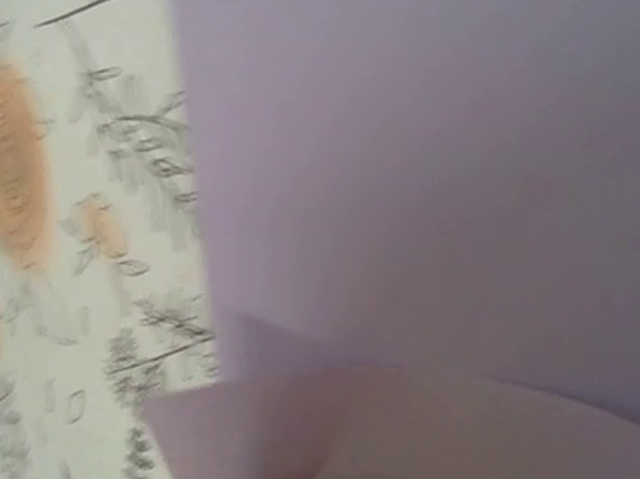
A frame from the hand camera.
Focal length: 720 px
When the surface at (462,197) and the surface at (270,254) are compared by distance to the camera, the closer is the surface at (462,197).
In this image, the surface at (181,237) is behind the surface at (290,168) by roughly two centimetres.
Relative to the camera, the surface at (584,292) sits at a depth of seven centimetres.
